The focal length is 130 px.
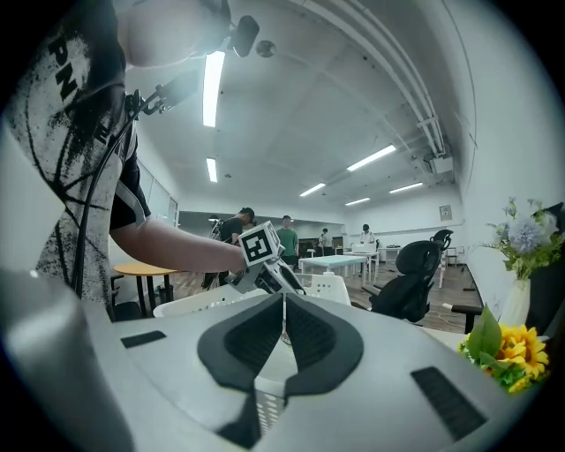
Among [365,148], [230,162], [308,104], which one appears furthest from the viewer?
[230,162]

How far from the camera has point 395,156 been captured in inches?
119.03

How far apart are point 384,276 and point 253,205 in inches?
202.12

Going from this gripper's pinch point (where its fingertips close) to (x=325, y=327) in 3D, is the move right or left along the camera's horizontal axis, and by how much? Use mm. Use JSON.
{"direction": "right", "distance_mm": 28}

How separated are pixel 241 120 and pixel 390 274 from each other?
5.729m

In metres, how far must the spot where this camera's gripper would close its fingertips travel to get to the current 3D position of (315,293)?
0.317

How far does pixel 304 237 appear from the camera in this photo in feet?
18.670

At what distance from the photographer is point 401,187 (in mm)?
3904

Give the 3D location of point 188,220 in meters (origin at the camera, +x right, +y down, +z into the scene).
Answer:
(-3.857, -0.278, 4.670)

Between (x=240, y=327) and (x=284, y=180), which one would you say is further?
(x=284, y=180)

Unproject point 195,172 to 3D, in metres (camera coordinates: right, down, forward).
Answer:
(-3.225, -1.978, 4.104)

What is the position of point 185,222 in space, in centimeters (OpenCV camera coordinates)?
(-394.7, -20.7, 461.5)

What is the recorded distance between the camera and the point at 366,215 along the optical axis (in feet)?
17.762

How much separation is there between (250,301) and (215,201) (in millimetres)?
5476

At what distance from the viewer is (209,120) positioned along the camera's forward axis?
1.541m

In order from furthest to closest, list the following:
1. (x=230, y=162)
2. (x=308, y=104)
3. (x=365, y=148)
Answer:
(x=230, y=162) > (x=365, y=148) > (x=308, y=104)

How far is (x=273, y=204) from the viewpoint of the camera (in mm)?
5397

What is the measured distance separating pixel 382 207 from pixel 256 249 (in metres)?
6.319

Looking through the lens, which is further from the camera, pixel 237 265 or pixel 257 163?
pixel 257 163

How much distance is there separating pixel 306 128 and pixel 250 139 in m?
1.450

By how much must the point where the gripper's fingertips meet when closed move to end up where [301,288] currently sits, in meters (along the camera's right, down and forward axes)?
(0.047, 0.094, 0.196)

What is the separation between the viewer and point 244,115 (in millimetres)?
2296

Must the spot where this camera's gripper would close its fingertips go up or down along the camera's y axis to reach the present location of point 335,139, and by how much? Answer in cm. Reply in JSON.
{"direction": "up", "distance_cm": 231.5}

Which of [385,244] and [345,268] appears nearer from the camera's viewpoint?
[345,268]

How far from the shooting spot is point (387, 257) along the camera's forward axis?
15.362ft

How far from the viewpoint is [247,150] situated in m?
3.472

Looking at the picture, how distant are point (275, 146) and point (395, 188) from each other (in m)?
4.743
